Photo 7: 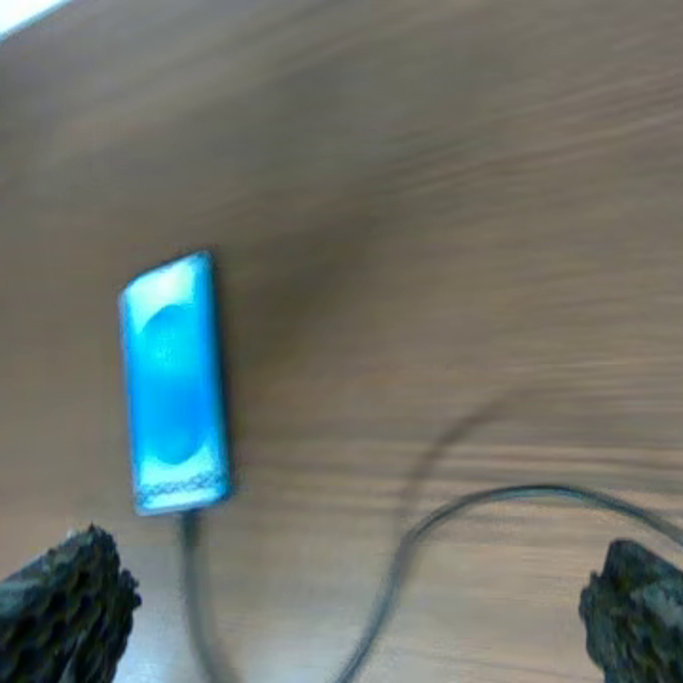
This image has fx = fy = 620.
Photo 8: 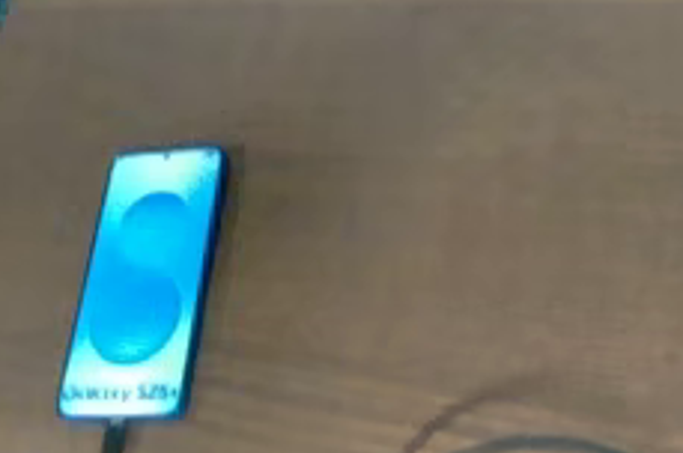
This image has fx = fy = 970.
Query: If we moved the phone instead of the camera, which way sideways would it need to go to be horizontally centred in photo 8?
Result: right
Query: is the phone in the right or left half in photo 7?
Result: left
